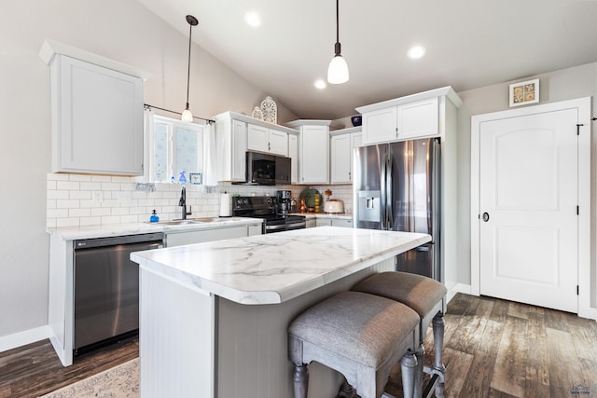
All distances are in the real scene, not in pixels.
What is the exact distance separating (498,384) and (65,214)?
355 centimetres

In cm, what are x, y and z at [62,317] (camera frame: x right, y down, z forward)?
(-170, 86, 206)

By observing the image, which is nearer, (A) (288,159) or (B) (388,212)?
(B) (388,212)

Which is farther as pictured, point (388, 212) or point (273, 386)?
point (388, 212)

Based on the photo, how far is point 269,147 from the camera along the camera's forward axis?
13.1 feet

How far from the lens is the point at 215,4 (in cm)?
290

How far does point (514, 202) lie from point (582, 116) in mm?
1014

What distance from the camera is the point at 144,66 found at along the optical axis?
3047 mm

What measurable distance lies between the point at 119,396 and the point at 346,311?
1586 millimetres

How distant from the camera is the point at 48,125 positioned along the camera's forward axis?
2.46 metres

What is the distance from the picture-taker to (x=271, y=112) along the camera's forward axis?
13.6 ft

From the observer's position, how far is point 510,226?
127 inches

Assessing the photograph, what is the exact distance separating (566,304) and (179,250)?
12.3ft

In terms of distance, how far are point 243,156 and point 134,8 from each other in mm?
1876

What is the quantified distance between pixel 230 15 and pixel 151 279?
9.42ft

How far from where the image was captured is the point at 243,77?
407 cm

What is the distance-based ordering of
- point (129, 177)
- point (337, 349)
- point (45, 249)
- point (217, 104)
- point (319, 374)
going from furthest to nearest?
1. point (217, 104)
2. point (129, 177)
3. point (45, 249)
4. point (319, 374)
5. point (337, 349)

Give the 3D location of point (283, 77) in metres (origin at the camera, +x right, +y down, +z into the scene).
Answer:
(-0.21, -1.68, 3.95)

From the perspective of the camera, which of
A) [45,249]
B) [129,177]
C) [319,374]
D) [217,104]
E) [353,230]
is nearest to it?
[319,374]

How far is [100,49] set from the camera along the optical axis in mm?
2734

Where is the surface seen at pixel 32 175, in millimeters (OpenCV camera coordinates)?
(-2219, -194, 2381)

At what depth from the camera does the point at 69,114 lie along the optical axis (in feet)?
7.52
